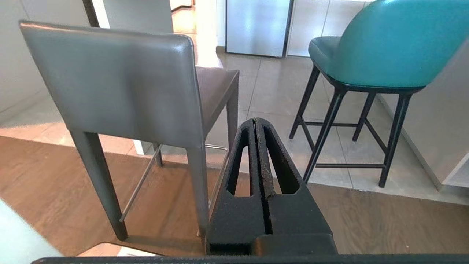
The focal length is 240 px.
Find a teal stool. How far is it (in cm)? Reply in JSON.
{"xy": [381, 48], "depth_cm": 73.9}
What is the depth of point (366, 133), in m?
1.554
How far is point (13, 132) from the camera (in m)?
1.430
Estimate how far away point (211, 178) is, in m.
1.208
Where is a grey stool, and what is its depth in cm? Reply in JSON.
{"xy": [121, 84], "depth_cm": 50.2}
